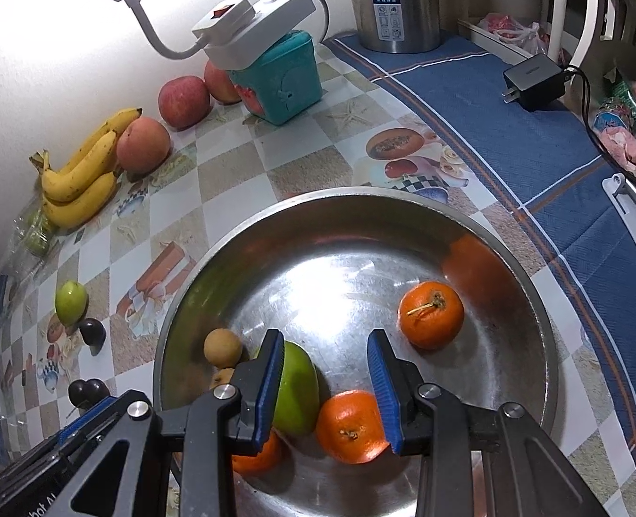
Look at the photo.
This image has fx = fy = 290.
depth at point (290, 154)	0.257 m.
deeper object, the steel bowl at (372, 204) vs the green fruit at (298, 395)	The steel bowl.
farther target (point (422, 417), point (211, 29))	Point (211, 29).
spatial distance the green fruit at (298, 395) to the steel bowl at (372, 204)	0.120 m.
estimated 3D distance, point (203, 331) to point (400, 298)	0.133 m.
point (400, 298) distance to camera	0.176 m.
